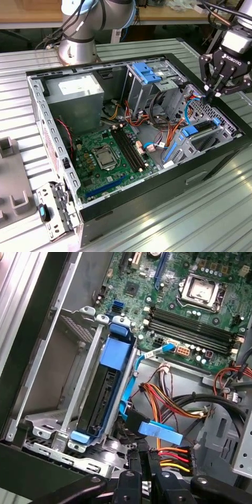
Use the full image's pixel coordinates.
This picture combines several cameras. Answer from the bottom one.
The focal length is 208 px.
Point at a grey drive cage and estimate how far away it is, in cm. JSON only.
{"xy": [54, 384], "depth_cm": 29.8}
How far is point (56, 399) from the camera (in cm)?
32.5
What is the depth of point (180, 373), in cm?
34.2
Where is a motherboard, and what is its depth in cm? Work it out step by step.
Position in the image: (190, 299)
Edges: (107, 270), (251, 316)
Size in the image = √((251 − 107)² + (316 − 270)²) = 151 px
True size ≈ 24.9 cm
Depth = focal length × true size ÷ size in the image = 208 × 24.9 ÷ 151 = 34.3 cm
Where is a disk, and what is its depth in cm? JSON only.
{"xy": [117, 354], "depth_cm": 19.6}
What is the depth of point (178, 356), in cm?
33.5
